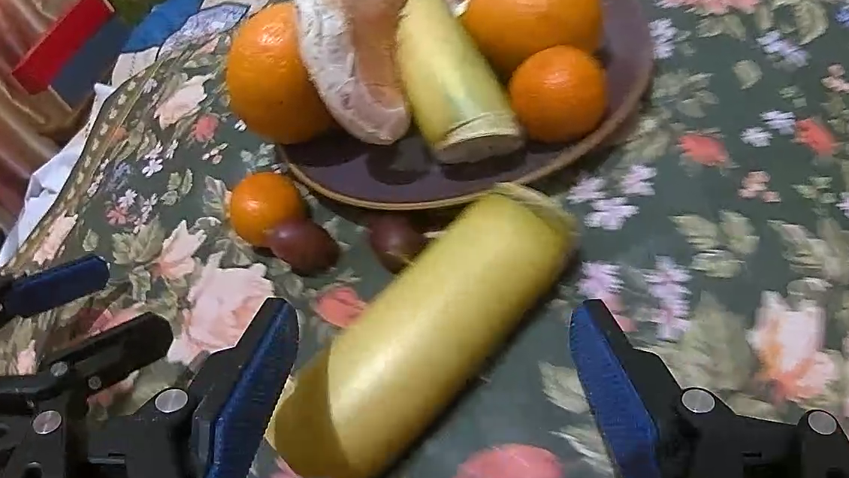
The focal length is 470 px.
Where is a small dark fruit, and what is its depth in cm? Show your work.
Position in the image: (304, 245)
Endpoints: (281, 223), (326, 268)
Size in pixels = √((326 − 281)² + (268 − 223)²) = 64 px
Actual size ≈ 2.6 cm
Depth = focal length × actual size ÷ size in pixels = 470 × 2.6 ÷ 64 = 19.1 cm
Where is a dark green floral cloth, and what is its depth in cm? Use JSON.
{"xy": [805, 221], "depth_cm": 12.7}
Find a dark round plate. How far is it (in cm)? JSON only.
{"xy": [379, 177], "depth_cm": 19.8}
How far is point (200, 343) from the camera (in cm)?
16.9
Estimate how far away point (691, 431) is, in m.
0.063
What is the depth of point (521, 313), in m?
0.133
